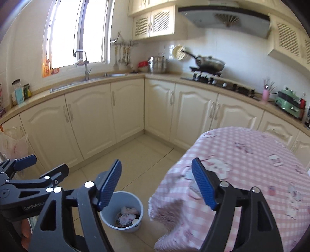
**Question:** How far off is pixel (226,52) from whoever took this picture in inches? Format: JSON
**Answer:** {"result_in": 40.1}

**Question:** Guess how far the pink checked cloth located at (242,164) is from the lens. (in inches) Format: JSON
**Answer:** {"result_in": 9.6}

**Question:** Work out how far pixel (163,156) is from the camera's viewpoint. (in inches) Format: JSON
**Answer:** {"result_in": 50.8}

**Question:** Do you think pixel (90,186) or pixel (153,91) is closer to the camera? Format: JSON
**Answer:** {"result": "pixel (90,186)"}

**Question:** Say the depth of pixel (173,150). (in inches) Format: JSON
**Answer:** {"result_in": 54.5}

